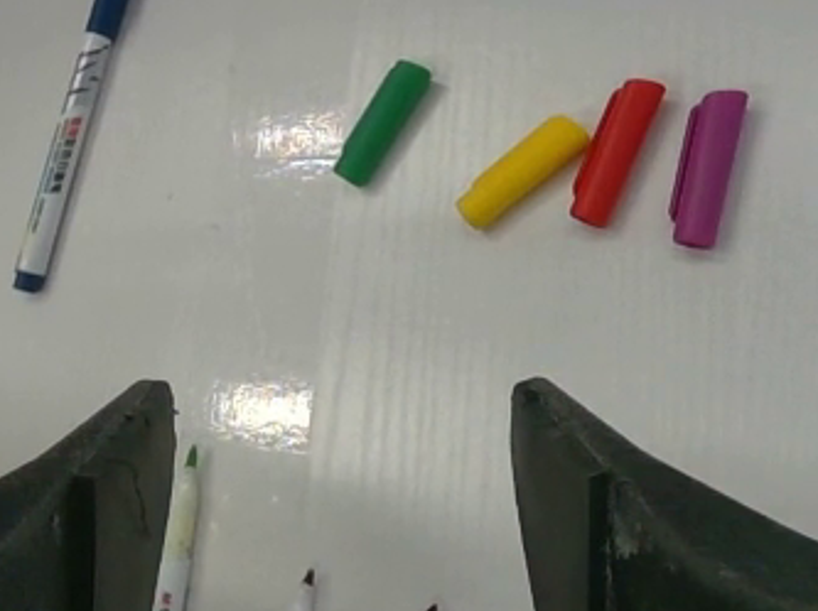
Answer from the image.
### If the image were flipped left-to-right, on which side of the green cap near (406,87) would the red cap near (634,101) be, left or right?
left

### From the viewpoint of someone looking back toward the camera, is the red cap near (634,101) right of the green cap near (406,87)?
no

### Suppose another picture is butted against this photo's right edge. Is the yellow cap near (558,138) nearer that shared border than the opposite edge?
yes

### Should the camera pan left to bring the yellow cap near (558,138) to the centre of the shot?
no

